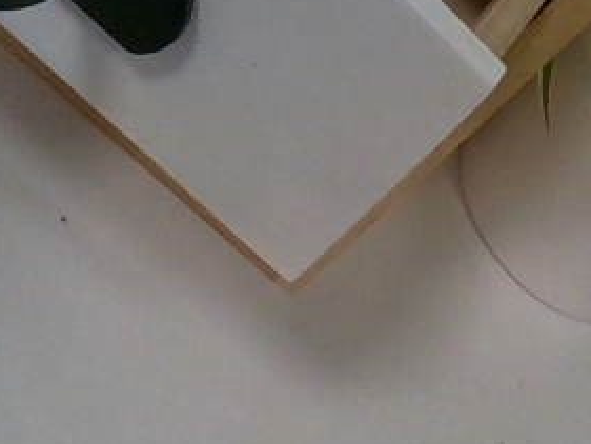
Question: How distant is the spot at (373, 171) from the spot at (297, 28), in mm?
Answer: 32 millimeters

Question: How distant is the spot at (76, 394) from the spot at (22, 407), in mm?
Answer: 18 millimeters

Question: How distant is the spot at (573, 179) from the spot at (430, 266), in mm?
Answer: 82 millimeters

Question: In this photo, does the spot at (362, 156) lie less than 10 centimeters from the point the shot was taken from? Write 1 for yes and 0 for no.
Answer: 0

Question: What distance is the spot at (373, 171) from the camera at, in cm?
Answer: 17.5 centimeters

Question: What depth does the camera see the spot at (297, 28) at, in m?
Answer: 0.165 meters

